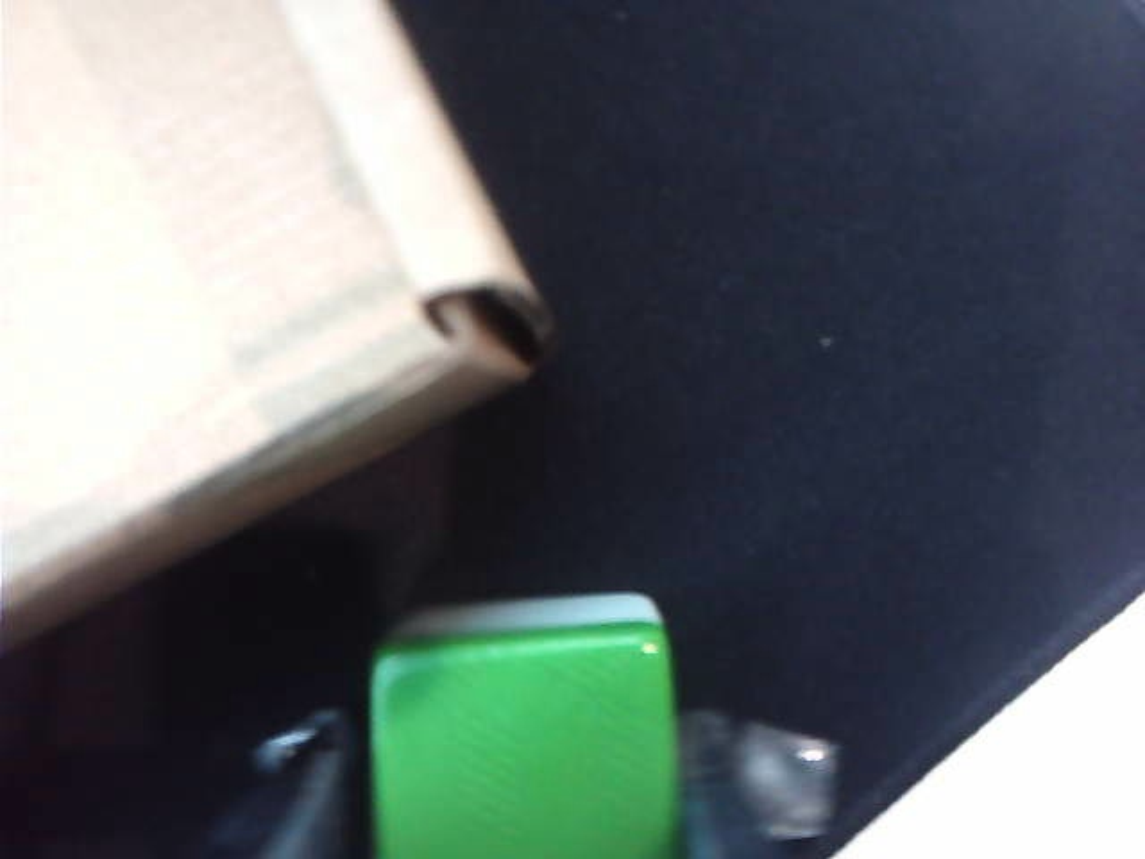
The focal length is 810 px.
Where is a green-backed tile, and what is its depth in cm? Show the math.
Pixel: (523, 725)
Edge pixels: (371, 726), (675, 726)
Size in pixels = 675 - 371 = 304 px
True size ~ 3.2 cm
Distance = focal length * true size / size in pixels = 810 * 3.2 / 304 = 8.5 cm
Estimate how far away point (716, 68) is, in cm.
11.0
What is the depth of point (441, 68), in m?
0.109
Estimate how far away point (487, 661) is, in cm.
8.6
